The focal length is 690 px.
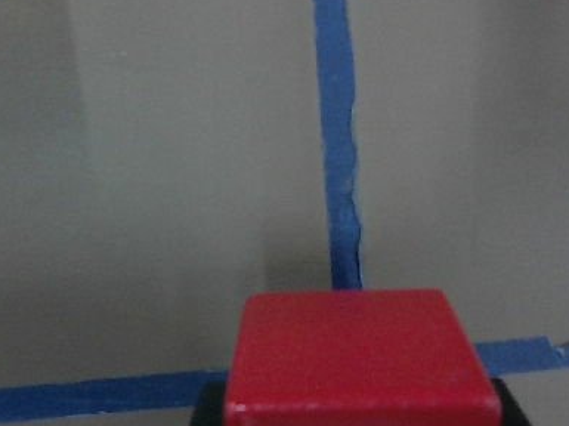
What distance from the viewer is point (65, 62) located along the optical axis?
177 mm

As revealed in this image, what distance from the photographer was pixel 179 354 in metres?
0.191

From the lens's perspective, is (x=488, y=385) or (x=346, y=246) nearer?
(x=488, y=385)

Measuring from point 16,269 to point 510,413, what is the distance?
0.128 m

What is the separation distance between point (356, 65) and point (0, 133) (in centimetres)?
9.5

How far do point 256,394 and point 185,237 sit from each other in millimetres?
68

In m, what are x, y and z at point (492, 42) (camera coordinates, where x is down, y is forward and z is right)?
(-0.045, 0.179, 0.055)

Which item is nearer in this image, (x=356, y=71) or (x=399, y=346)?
(x=399, y=346)

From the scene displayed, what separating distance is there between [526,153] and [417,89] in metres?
0.035

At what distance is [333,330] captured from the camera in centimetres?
14.7

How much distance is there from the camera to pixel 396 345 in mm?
140

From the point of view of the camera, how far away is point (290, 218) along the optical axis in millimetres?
185

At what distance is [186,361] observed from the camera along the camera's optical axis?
0.191m

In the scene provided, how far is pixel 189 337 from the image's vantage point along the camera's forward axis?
190 millimetres

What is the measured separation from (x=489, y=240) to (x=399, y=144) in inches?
1.43

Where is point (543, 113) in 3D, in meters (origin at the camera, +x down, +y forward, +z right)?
(-0.027, 0.182, 0.070)

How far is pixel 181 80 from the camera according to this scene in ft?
0.587

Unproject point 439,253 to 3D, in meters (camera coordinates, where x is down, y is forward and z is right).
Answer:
(0.011, 0.187, 0.042)

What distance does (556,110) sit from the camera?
0.182 meters

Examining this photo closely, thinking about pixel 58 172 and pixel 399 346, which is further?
pixel 58 172
